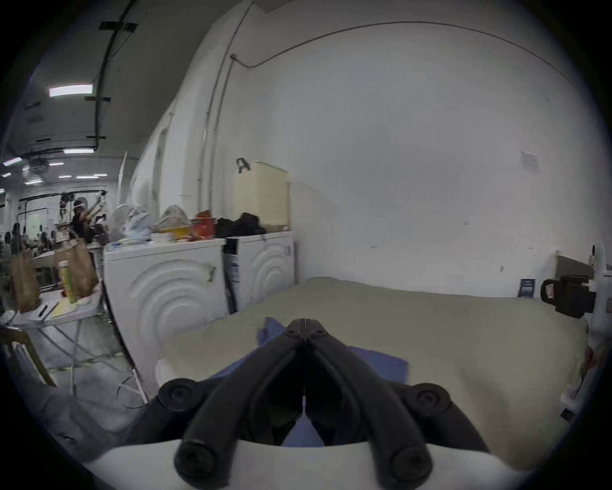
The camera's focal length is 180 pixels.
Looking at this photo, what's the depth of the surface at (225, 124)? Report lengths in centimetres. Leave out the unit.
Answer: 158.5
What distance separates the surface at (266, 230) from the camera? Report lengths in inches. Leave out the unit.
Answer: 47.2
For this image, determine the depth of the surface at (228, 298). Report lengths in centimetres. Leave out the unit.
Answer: 89.4
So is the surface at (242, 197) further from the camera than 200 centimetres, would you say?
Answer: No
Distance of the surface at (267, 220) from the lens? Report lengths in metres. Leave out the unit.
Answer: 1.247
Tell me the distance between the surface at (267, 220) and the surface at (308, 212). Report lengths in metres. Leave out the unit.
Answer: 0.377
